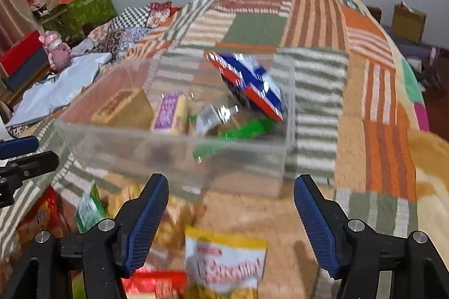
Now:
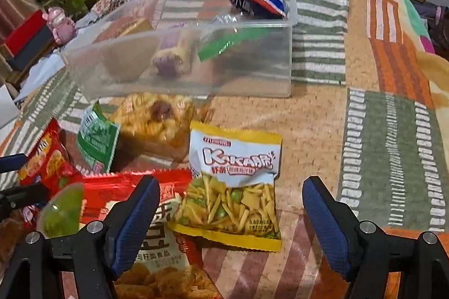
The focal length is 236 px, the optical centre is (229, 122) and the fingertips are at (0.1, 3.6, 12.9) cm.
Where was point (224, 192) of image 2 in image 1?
[215, 297]
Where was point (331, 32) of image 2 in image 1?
[326, 110]
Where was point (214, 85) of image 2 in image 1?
[206, 177]
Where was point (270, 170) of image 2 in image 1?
[255, 276]
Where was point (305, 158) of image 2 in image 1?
[287, 261]
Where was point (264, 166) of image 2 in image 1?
[249, 275]
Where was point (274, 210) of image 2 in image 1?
out of view
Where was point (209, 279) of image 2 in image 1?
out of view
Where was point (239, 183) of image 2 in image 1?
[227, 289]
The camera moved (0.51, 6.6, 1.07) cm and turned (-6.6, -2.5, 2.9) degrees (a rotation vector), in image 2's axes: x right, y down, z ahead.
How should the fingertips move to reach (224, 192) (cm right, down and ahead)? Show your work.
In image 1: (215, 297)
Lens distortion: too large to triangulate
Depth ≈ 13.2 cm
Right of the camera ≈ -0.3 cm
Down from the camera ≈ 4.1 cm
Offset = (right, down, depth) − fingertips = (-0.3, 4.1, 13.2) − (0.1, 3.6, 12.9) = (-0.4, 0.5, 0.3) cm
Would closing now pinch that exact spot? yes
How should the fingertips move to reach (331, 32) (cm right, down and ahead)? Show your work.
In image 1: (326, 110)
Lens distortion: too large to triangulate
Depth ≈ 27.5 cm
Right of the camera ≈ 13.5 cm
Down from the camera ≈ -11.8 cm
Offset = (right, down, depth) − fingertips = (13.5, -11.8, 27.5) − (0.1, 3.6, 12.9) = (13.4, -15.4, 14.6) cm
Would closing now pinch that exact spot? no
